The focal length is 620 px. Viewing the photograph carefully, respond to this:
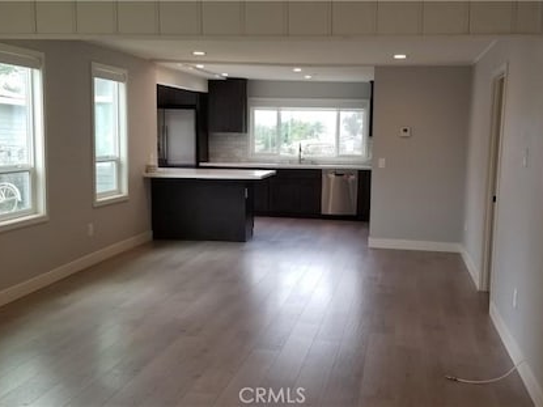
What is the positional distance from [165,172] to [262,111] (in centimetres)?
331

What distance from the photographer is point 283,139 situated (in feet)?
34.9

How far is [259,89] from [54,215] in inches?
222

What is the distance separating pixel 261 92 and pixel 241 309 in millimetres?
6377

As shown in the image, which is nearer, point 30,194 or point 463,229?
point 30,194

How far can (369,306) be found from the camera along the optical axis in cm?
484

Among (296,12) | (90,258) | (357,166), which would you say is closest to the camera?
(296,12)

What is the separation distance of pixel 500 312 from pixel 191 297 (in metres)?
2.39

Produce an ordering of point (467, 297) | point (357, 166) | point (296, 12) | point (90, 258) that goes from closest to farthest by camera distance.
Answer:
1. point (296, 12)
2. point (467, 297)
3. point (90, 258)
4. point (357, 166)

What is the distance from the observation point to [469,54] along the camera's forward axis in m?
5.98

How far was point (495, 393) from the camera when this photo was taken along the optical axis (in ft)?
10.6

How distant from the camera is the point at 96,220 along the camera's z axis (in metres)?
6.29

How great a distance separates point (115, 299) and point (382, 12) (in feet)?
10.1

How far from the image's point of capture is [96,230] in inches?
248

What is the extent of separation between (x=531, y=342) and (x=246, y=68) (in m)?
5.92

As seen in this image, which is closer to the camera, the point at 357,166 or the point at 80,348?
the point at 80,348

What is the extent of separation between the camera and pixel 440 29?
126 inches

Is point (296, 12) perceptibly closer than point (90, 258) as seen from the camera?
Yes

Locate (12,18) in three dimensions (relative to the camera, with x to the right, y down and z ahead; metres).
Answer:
(-1.47, -1.05, 3.59)

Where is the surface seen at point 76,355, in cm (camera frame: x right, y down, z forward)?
(-116, 91, 375)

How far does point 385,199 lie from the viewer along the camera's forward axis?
24.2 feet

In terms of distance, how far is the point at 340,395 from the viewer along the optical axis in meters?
3.19

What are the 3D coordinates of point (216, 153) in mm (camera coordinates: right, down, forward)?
(-947, -862, 10745)
